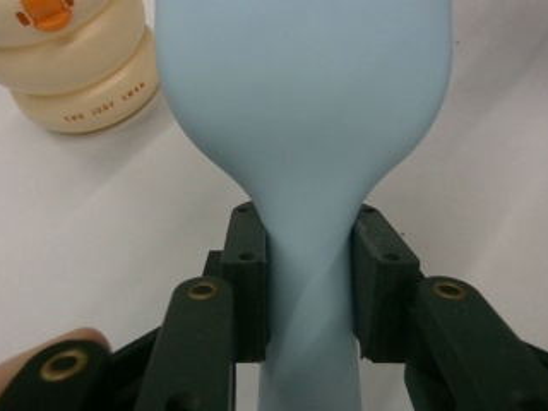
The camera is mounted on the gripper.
The Euclidean distance from the surface at (372, 202) to the surface at (403, 79) measures thirteen centimetres.
The actual distance between the surface at (124, 41) and the surface at (333, 317) is close to twenty-one centimetres.
The surface at (271, 184) lies at a distance from the surface at (40, 148) of about twenty-three centimetres.
